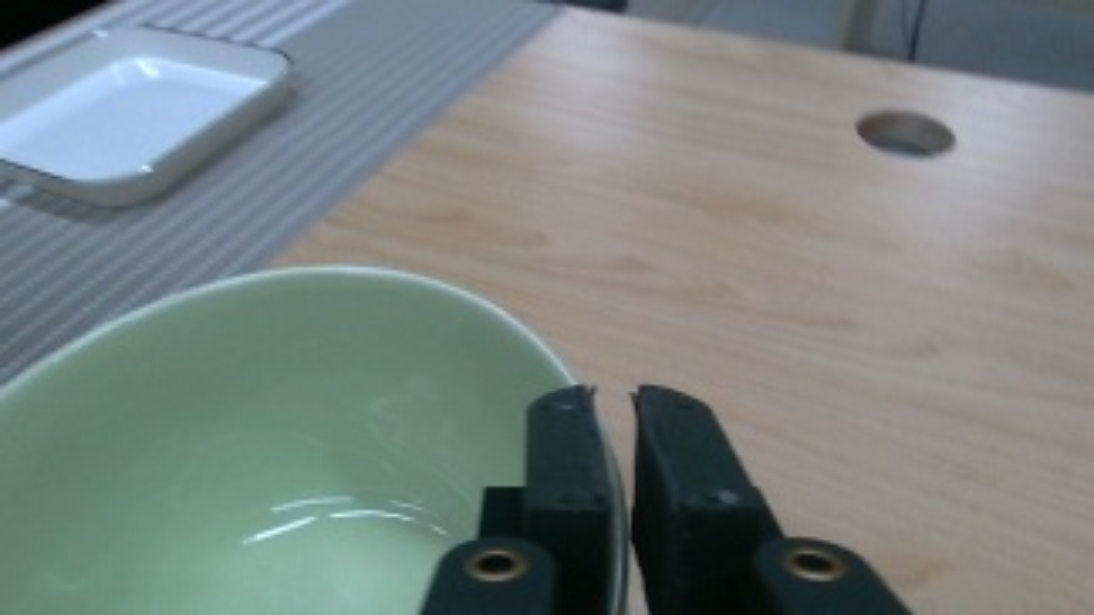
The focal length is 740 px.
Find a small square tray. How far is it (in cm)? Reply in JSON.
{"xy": [92, 126], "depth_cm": 40.8}
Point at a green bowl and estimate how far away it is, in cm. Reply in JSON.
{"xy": [194, 508], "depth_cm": 14.6}
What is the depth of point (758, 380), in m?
0.27
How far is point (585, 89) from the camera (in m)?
0.42
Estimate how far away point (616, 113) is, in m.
0.40
